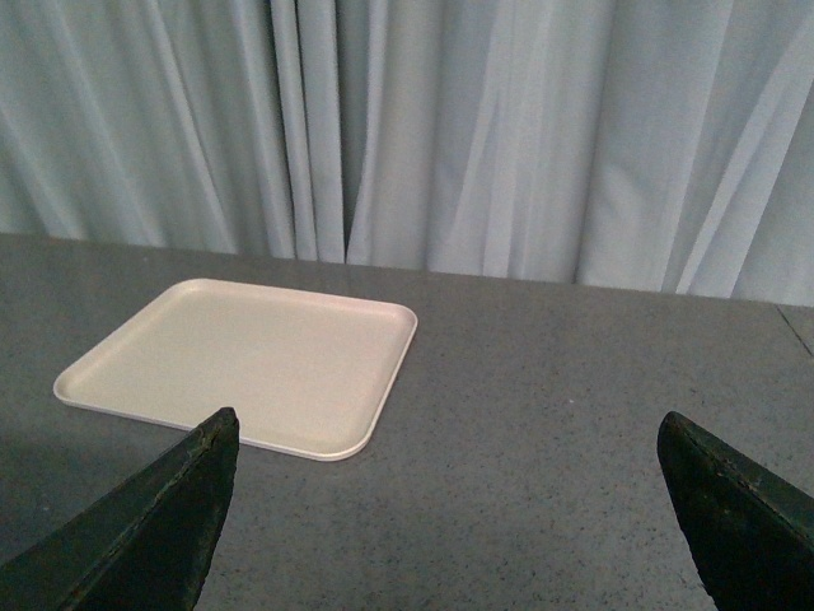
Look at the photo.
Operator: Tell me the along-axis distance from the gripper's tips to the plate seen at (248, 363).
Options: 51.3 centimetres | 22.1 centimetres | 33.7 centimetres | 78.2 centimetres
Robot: 33.7 centimetres
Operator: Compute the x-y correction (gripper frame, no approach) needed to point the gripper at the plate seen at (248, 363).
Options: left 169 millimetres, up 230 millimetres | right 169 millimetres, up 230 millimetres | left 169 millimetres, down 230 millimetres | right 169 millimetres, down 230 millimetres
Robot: left 169 millimetres, down 230 millimetres
